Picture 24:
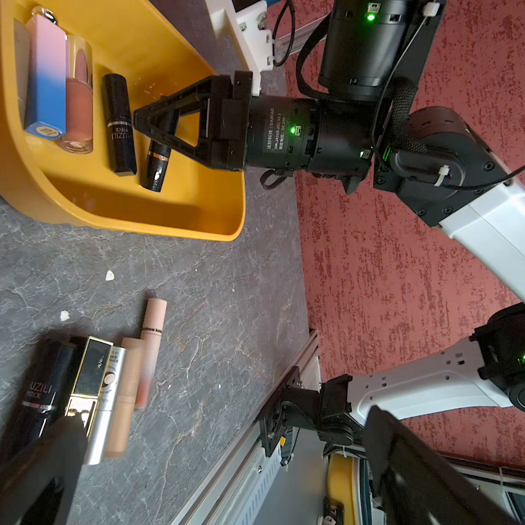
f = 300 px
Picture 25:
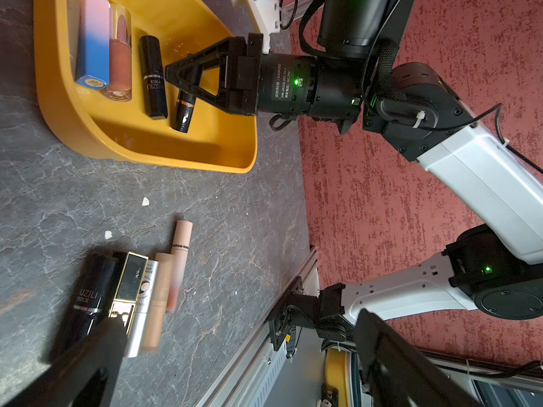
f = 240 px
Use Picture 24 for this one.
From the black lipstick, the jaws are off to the right as seen in the photo.
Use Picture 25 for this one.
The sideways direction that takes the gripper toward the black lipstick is left.
